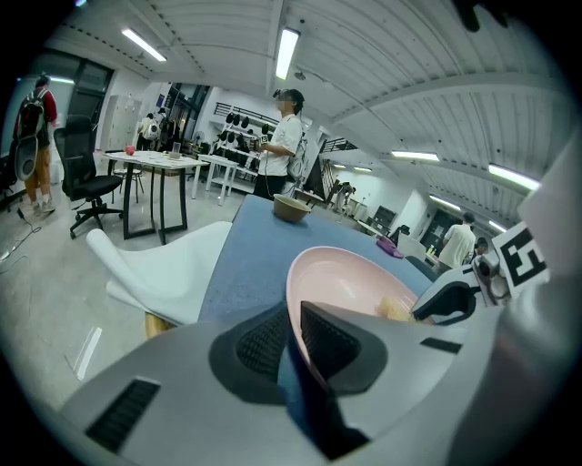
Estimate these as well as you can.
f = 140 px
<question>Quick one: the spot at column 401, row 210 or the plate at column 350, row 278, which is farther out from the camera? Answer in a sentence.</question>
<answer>The farther one is the spot at column 401, row 210.</answer>
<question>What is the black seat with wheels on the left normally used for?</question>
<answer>Sitting at a desk</answer>
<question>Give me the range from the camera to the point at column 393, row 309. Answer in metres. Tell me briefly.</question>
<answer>Estimated at 0.14 metres.</answer>
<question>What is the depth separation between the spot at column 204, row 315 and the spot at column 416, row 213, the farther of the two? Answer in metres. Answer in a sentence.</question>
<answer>I'd say 3.33 metres.</answer>
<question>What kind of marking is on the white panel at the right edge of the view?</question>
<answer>A black-and-white square marker pattern</answer>
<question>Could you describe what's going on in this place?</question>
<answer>This is a bright, open workspace with a white ribbed ceiling, desks and chairs, and several people standing around. In the foreground, a gripper is at a pink plate over a blue tabletop, with a bowl further back. One person in a white shirt stands beyond the table wearing a headset.</answer>
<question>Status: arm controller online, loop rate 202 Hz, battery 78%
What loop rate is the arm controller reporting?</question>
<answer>The arm controller is reporting a loop rate of 202 Hz.</answer>
